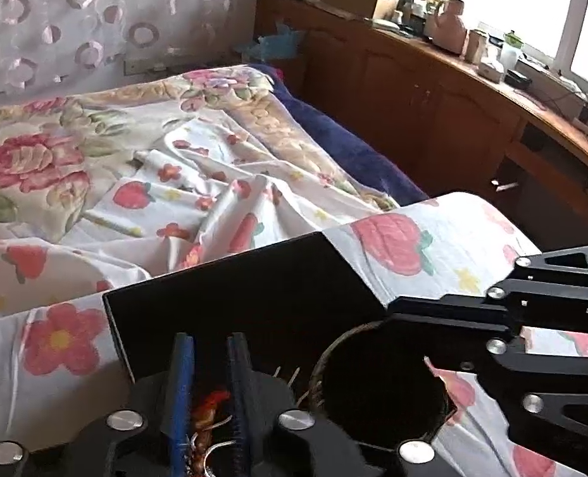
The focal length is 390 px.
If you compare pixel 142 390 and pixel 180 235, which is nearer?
pixel 142 390

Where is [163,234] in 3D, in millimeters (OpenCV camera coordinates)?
(-220, -7, 636)

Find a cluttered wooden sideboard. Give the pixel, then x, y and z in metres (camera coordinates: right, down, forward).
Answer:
[464, 84], at (0.636, -0.538, 1.227)

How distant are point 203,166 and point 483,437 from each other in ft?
2.47

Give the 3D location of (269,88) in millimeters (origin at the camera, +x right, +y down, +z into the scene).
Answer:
(-65, -484, 1194)

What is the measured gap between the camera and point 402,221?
0.36 meters

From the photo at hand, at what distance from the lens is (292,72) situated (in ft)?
5.75

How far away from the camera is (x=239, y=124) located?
1009mm

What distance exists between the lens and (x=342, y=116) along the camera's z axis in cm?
173.4

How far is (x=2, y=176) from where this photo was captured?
2.189ft

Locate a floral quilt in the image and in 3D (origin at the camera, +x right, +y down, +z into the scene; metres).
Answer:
(9, 160), at (-0.651, -0.192, 0.717)

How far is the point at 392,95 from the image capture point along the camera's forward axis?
1.49 m

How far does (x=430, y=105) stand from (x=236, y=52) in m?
1.00

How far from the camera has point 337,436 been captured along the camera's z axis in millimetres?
75

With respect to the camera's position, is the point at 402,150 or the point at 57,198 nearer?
the point at 57,198

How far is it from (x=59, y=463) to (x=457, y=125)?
1.49 meters

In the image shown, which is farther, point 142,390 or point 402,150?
point 402,150

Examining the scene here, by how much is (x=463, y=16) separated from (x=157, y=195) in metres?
1.44

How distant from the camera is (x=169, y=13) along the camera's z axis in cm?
162.6
